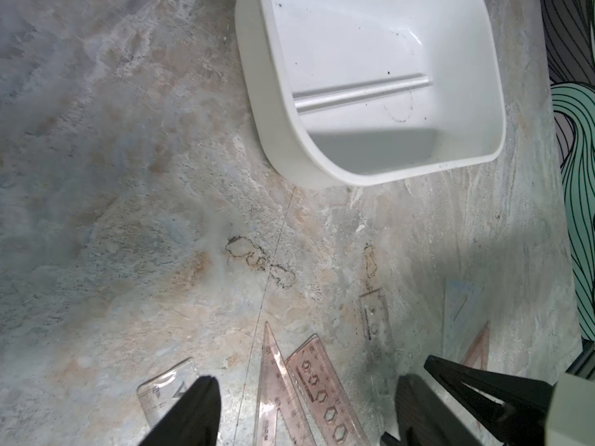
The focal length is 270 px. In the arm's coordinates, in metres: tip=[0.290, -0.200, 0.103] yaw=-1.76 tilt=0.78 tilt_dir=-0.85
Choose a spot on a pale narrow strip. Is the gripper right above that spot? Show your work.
Pale narrow strip: at (362, 92)
Where the gripper would land: (231, 334)
Error right in the image ≈ 0.111 m
Error up in the image ≈ 0.188 m
Image right, in the arm's axes = (cos(yaw), sin(yaw)) = (cos(-1.76), sin(-1.76)) = (-0.188, -0.982)
Image up, in the arm's axes = (-sin(yaw), cos(yaw)) = (0.982, -0.188)
Move = error right × image right + error up × image up = 0.111 × (-0.188, -0.982) + 0.188 × (0.982, -0.188) = (0.164, -0.144) m
Goal = tip + move = (0.290, -0.200) + (0.164, -0.144) = (0.454, -0.344) m
Distance to move = √(0.164² + (-0.144)²) = 0.218 m
Lined up (within 0.02 m)? 0.218 ≥ 0.02, so no
